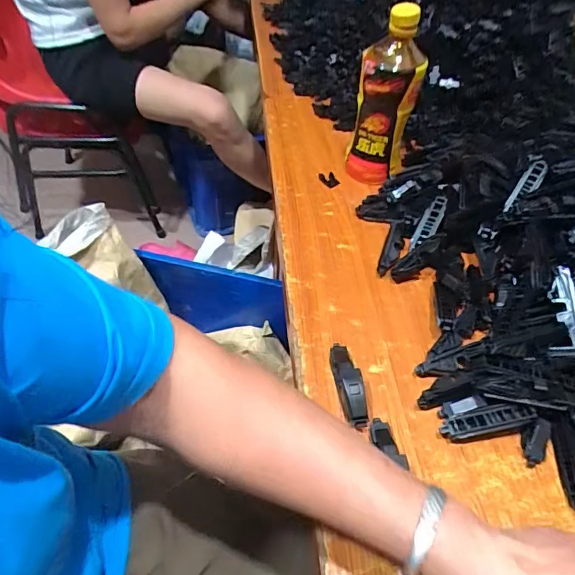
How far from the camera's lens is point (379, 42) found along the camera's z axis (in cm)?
51.3

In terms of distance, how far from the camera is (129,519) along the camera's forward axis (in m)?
0.407

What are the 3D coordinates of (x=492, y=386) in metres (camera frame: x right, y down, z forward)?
(0.174, 0.084, 0.396)

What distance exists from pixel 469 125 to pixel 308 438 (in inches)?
22.23

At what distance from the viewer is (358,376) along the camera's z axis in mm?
400

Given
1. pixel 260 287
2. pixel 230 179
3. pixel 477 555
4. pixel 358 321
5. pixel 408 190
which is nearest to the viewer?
pixel 477 555

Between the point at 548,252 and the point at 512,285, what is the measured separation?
0.047m

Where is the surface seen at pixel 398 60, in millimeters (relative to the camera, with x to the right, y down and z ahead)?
(121, -248, 508)

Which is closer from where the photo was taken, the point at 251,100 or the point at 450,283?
the point at 450,283

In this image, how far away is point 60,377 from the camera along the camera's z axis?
23.5 centimetres

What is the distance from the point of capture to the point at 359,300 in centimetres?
48.4

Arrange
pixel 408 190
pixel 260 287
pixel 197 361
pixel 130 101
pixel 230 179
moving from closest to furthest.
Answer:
1. pixel 197 361
2. pixel 408 190
3. pixel 260 287
4. pixel 130 101
5. pixel 230 179

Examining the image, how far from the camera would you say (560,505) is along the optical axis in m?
0.362

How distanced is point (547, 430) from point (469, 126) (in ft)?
1.491

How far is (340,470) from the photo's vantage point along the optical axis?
0.277 m

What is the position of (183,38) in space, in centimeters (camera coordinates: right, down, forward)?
(-34.1, -81.8, 153.0)

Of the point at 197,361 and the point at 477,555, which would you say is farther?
the point at 197,361

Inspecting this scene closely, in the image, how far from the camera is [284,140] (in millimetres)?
684

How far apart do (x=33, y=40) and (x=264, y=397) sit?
1.134 meters

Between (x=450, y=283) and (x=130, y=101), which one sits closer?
(x=450, y=283)

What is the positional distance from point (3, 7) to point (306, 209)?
0.963 metres

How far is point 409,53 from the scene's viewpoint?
0.507m

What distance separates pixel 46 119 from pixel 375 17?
80.4cm
